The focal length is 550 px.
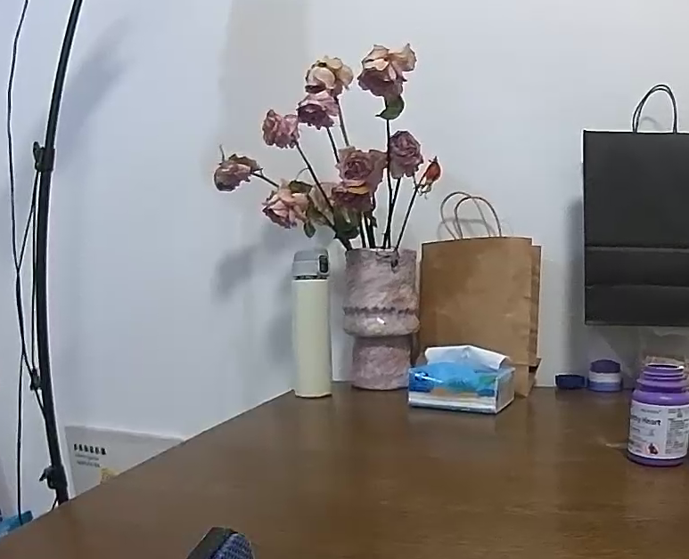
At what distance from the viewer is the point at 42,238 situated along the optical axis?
88.5 cm

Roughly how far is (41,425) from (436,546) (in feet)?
4.543

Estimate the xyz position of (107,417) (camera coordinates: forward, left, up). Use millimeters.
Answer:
(1254, 606, -307)

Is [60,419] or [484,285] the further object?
[60,419]

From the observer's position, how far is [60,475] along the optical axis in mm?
879

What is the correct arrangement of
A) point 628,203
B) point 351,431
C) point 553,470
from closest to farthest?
point 553,470
point 351,431
point 628,203

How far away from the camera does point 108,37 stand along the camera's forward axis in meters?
1.282

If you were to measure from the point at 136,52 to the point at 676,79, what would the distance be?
3.985 ft

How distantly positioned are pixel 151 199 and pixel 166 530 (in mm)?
960

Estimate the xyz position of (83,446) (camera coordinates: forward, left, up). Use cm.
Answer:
(128.7, 71.0, -39.2)

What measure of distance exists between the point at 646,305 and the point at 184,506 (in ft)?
2.309

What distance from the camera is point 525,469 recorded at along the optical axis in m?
0.476

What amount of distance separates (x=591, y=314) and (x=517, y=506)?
0.490 m

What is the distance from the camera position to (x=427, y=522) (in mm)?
374

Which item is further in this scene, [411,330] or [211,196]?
[211,196]

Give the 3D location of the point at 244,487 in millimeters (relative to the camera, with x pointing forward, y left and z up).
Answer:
(466, 96, -181)

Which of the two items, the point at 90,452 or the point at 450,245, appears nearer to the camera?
the point at 450,245

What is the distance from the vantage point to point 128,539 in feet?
1.169

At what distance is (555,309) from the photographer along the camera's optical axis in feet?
3.012

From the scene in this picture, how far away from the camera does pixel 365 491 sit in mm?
448

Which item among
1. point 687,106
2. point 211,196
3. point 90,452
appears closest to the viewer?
point 687,106

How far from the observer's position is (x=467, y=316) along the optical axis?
2.953 feet

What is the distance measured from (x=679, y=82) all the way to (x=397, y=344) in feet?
2.351
